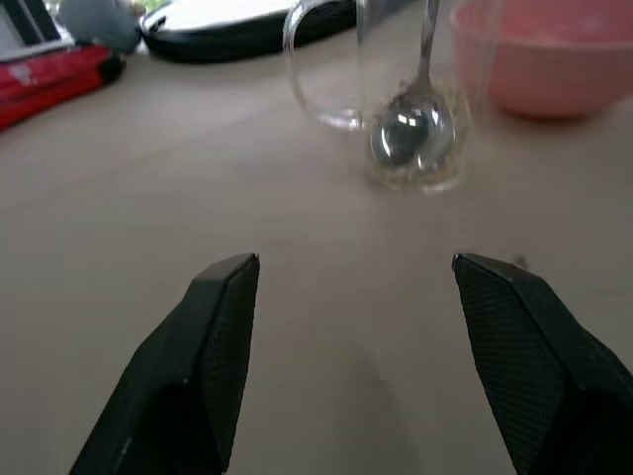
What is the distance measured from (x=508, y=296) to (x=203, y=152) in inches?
8.18

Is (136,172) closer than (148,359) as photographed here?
No

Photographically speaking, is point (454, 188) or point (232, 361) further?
point (454, 188)

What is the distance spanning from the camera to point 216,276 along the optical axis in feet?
0.26

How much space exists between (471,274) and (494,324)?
0.02 meters

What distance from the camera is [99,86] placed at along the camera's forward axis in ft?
1.17

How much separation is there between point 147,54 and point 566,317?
1.586 ft

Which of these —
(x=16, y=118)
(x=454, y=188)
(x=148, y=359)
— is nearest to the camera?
(x=148, y=359)

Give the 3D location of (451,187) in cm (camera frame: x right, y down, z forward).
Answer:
(6.4, -2.5, 19.0)

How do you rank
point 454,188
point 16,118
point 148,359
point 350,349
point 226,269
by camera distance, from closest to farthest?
point 148,359 → point 226,269 → point 350,349 → point 454,188 → point 16,118

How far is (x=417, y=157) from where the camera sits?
19.3 cm

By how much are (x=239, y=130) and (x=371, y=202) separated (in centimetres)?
11.5

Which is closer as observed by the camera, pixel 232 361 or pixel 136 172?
pixel 232 361

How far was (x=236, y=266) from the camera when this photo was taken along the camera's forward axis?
0.278ft

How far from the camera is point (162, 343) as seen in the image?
63mm

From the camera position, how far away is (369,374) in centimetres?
11.0

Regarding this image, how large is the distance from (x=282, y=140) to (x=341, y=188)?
0.06m

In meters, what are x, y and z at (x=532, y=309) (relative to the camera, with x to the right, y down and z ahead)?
(0.037, 0.012, 0.068)

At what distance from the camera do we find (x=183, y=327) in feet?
0.21

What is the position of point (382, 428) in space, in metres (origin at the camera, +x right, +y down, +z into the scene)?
(0.015, 0.046, 0.093)

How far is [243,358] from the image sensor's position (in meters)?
0.08

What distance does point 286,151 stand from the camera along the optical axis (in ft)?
0.75

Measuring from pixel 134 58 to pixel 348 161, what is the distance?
340mm
